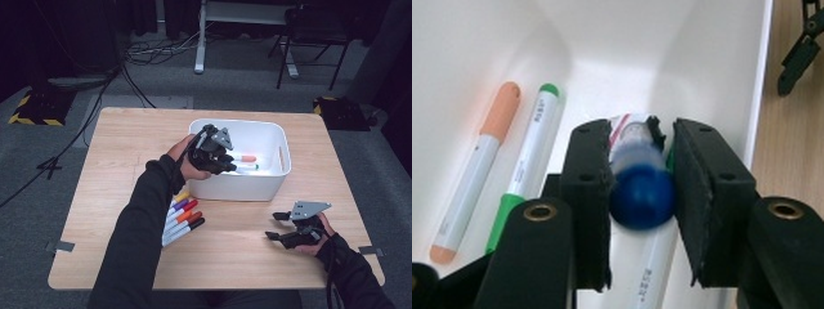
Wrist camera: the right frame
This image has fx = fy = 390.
viewer distance to point (627, 299):
229 millimetres.
camera proximity point (570, 88) vs point (705, 168):
Point (705, 168).
the orange-capped marker at pixel (476, 171) camera distance:
259 millimetres.
